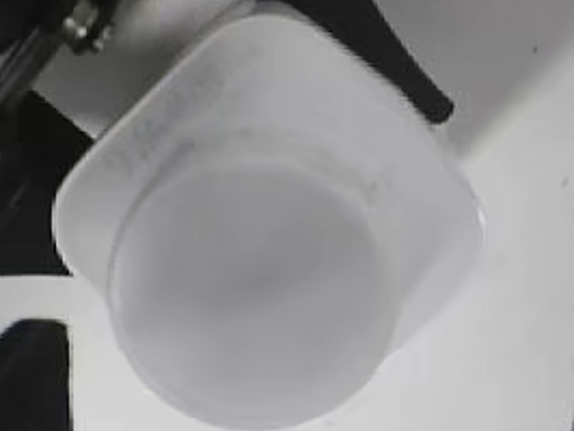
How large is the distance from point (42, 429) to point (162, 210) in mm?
33

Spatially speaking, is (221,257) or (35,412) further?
(221,257)

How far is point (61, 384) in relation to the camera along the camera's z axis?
118mm

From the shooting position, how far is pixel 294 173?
0.131m

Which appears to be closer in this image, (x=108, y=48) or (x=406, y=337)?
(x=406, y=337)

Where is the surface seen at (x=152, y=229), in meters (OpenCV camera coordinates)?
(-0.017, 0.002, 0.133)

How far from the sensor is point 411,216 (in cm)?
15.3

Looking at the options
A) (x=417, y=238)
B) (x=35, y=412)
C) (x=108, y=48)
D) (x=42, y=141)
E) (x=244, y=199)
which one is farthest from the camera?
(x=108, y=48)

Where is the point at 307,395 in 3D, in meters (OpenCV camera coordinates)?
(0.003, 0.023, 0.137)

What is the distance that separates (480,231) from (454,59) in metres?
0.098

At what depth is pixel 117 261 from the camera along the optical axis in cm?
13.6

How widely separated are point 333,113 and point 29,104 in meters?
0.091

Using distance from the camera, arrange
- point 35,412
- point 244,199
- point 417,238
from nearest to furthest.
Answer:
point 35,412, point 244,199, point 417,238

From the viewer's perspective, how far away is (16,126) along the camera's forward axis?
0.668ft

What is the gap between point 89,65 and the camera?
0.260 metres

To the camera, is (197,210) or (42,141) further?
(42,141)

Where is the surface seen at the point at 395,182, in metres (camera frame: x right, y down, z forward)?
(0.016, -0.005, 0.153)

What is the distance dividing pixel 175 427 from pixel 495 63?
0.413 feet

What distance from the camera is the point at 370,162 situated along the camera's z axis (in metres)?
0.151

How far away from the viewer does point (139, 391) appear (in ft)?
0.924

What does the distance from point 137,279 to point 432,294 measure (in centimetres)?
4.9

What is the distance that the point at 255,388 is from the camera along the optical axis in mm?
137

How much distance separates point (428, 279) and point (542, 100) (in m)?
0.107
